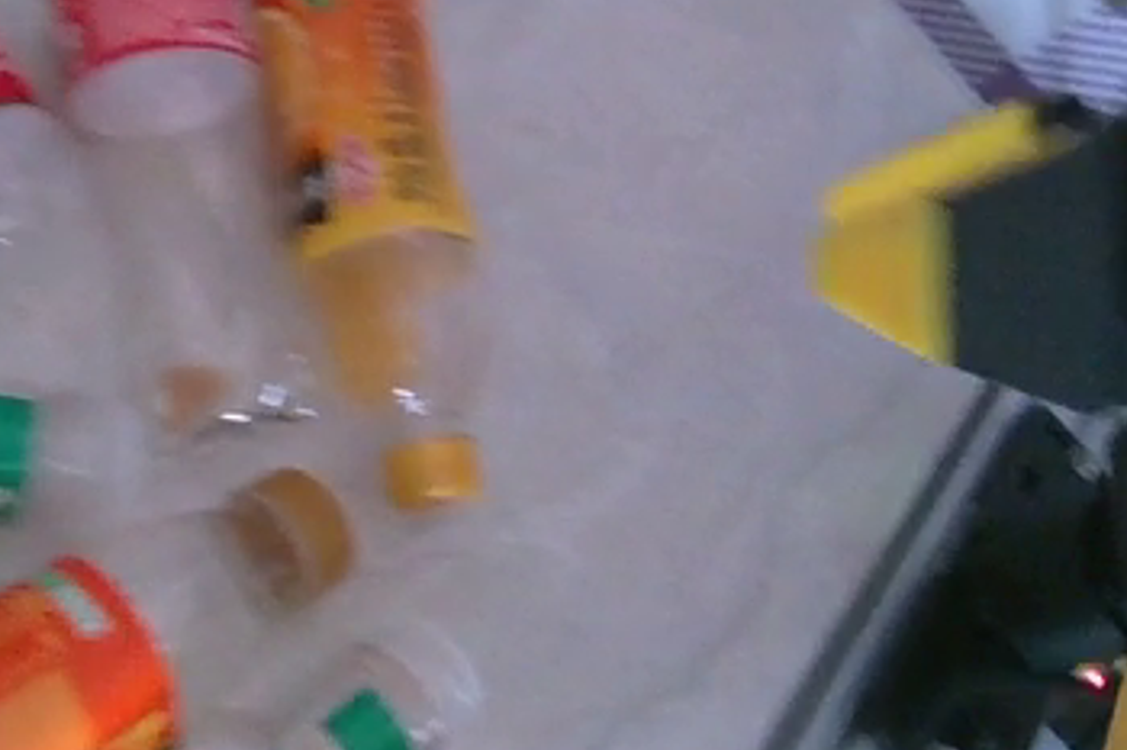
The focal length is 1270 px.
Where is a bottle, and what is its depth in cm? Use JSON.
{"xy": [359, 140], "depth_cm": 41.2}
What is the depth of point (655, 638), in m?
0.453
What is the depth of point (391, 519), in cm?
42.4
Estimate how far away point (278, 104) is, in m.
0.431
